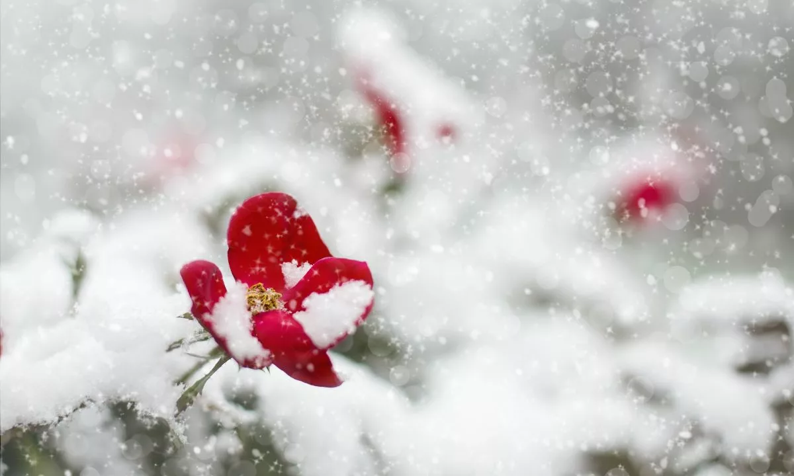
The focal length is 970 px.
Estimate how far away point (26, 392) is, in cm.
31.7
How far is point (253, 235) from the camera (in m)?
0.316
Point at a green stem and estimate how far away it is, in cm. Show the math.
Position in the image: (198, 387)
Endpoints: (175, 414), (227, 356)
Size in pixels = √((227 - 175)² + (414 - 356)²) = 78 px
Real size ≈ 2.5 cm
Depth = focal length · real size / size in pixels = 970 · 2.5 / 78 = 31.1 cm
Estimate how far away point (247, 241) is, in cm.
31.7
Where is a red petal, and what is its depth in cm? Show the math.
Position in the image: (207, 300)
Endpoints: (189, 262), (245, 366)
Size in pixels = √((245 - 189)² + (366 - 262)²) = 118 px
Real size ≈ 3.5 cm
Depth = focal length · real size / size in pixels = 970 · 3.5 / 118 = 28.8 cm
